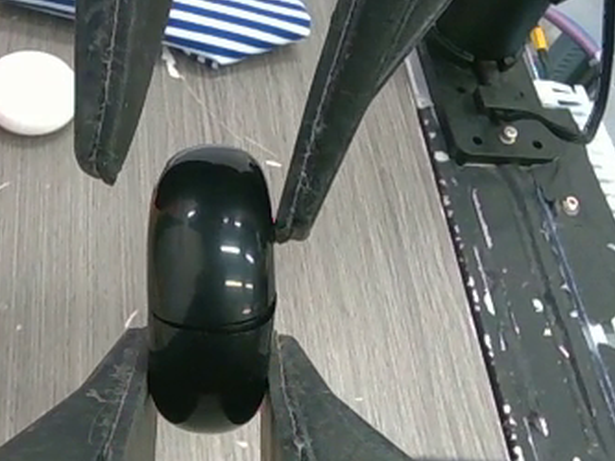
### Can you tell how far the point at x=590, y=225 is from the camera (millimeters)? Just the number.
442

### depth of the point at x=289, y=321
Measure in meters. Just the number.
0.351

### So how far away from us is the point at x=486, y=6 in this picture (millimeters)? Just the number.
445

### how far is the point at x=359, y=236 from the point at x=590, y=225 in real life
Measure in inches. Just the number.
5.7

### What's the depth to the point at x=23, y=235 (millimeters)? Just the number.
332

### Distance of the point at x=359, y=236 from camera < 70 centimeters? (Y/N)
Y

